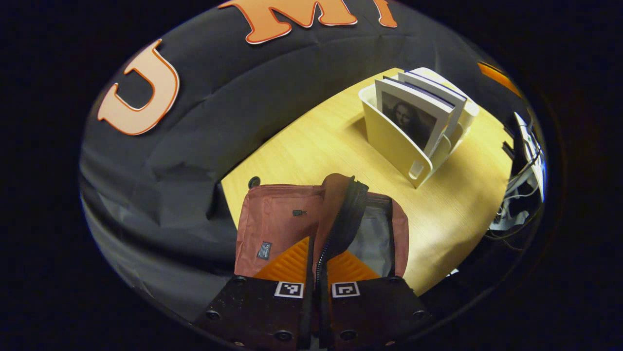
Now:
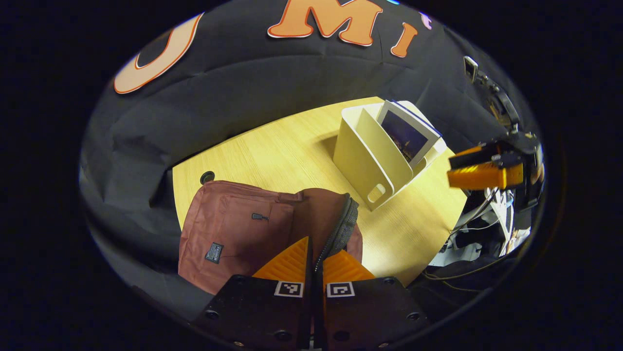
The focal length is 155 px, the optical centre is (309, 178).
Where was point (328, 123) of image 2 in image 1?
[355, 104]
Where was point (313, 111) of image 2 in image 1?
[337, 96]
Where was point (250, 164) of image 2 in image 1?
[291, 161]
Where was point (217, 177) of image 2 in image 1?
[262, 181]
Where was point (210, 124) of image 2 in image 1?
[242, 135]
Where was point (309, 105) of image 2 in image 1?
[330, 92]
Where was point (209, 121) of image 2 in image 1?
[239, 132]
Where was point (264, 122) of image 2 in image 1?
[292, 119]
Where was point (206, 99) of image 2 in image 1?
[227, 115]
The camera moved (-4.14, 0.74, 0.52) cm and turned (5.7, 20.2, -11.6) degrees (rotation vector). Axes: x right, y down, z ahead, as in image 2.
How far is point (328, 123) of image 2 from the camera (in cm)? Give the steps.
In image 1: (355, 104)
Lens distortion: too large to triangulate
Depth by eye ≈ 59.8 cm
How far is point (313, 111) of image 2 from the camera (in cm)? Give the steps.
In image 1: (337, 96)
Lens distortion: too large to triangulate
Depth by eye ≈ 63.4 cm
